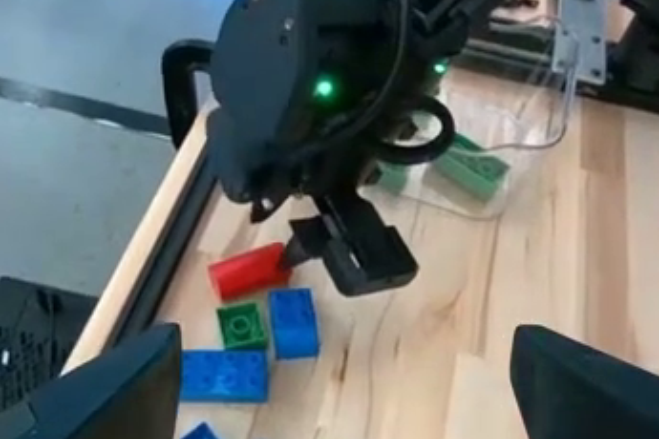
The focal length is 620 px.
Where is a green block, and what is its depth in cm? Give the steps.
Position in the image: (241, 327)
Opposite edges: (238, 303), (246, 349)
Apparent size = sqrt((246 - 238)**2 + (349 - 303)**2) = 47 px
True size ~ 3.5 cm
Depth = focal length * true size / apparent size = 620 * 3.5 / 47 = 46.2 cm
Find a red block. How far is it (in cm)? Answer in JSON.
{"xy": [251, 271], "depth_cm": 46.9}
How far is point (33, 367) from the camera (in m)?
0.711
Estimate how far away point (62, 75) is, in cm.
179.1
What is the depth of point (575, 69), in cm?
62.4
